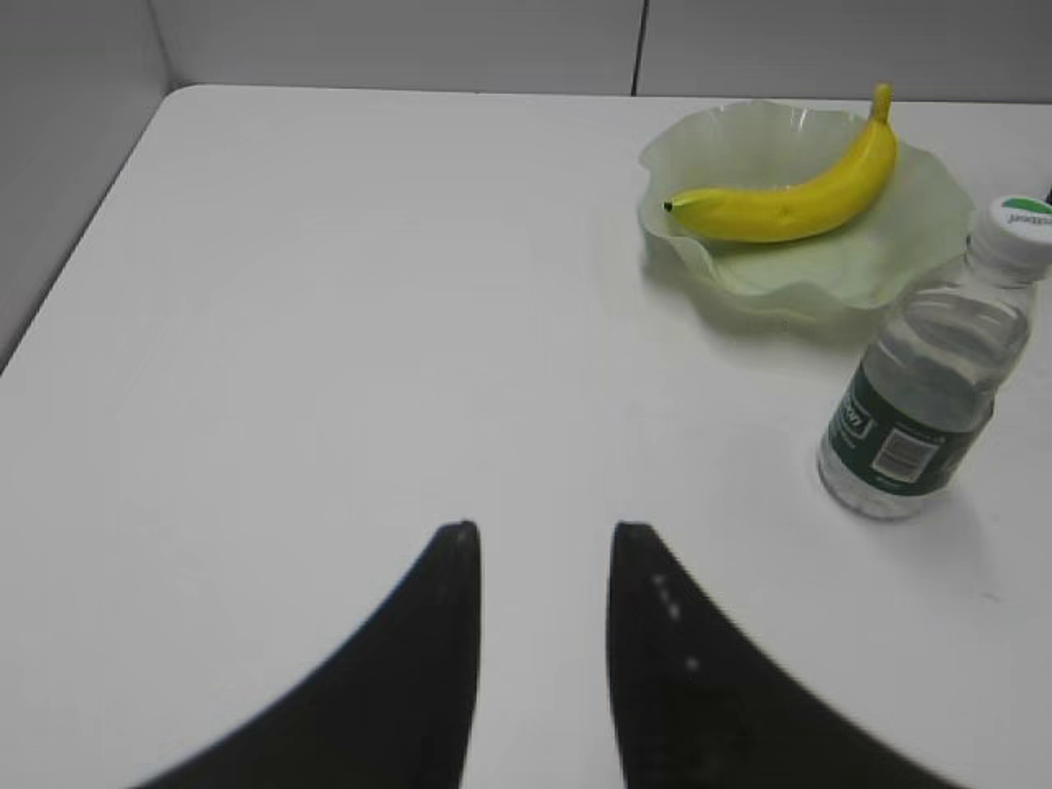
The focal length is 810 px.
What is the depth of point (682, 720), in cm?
7.1
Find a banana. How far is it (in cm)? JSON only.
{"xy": [806, 209], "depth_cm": 54.5}
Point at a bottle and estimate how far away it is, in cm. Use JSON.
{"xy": [947, 346], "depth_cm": 33.6}
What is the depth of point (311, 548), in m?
0.39
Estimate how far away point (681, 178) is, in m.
0.57
